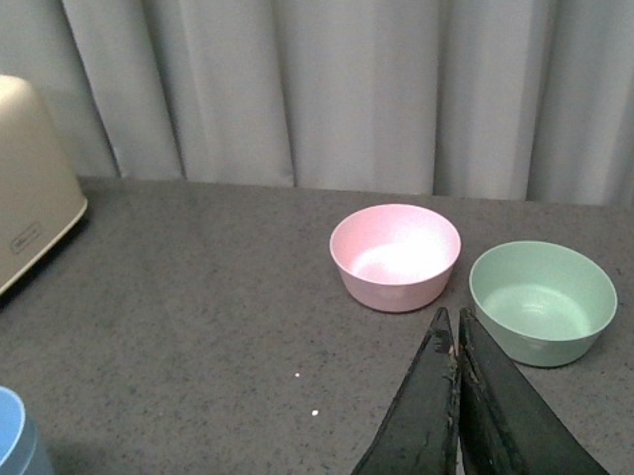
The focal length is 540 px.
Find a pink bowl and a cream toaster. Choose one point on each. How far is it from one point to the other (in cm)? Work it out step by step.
Pink bowl: pixel (393, 252), depth ≈ 54.4 cm
Cream toaster: pixel (24, 195), depth ≈ 50.0 cm
Difference across the image ≈ 35.3 cm
Depth difference = 54.4 − 50.0 = 4.4 cm
Straight-line distance = √(difference across the image² + depth difference²) = √(35.3² + 4.4²) = 35.6 cm
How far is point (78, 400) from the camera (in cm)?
40.0
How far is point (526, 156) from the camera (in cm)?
61.7
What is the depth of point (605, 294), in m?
0.441
